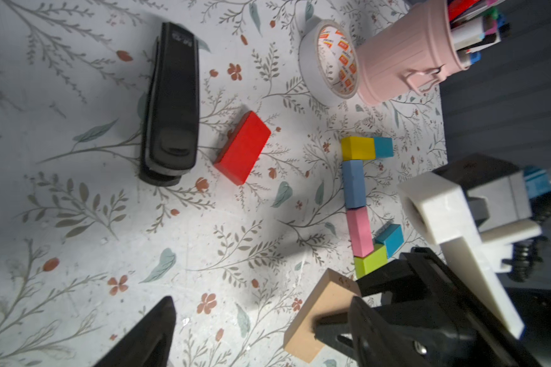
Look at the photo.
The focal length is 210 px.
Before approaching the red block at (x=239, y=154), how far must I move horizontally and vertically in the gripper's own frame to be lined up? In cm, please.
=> Move 1.9cm to the left and 2.9cm up.
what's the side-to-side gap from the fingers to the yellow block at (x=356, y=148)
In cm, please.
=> I'd say 13.1cm to the right.
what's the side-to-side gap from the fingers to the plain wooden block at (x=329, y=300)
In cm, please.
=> I'd say 4.9cm to the right.
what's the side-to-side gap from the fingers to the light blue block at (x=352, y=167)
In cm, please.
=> I'd say 12.3cm to the right.
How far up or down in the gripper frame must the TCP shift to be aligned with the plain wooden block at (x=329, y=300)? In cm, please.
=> Move the gripper 4.6cm down.
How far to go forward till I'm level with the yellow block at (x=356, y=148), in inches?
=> 8.6in forward.
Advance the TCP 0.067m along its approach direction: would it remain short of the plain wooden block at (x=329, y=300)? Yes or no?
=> No.
